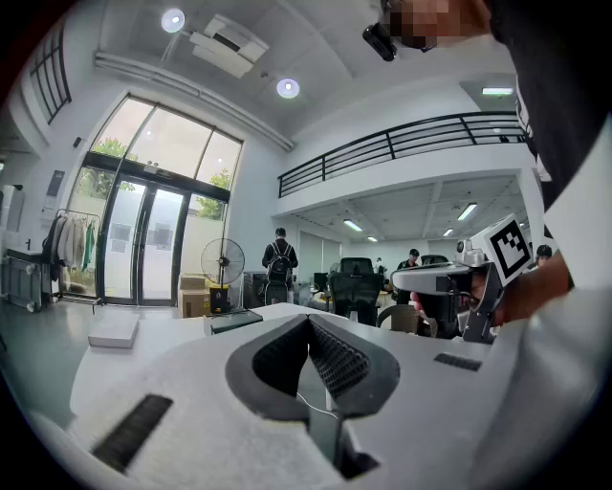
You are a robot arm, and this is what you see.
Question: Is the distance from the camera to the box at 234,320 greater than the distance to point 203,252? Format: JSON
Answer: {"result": false}

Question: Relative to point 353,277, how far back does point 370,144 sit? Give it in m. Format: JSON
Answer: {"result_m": 1.28}

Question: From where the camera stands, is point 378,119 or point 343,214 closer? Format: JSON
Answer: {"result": "point 378,119"}

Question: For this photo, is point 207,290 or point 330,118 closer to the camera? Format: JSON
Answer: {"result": "point 207,290"}

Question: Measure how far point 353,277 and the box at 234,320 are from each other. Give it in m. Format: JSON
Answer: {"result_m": 1.15}

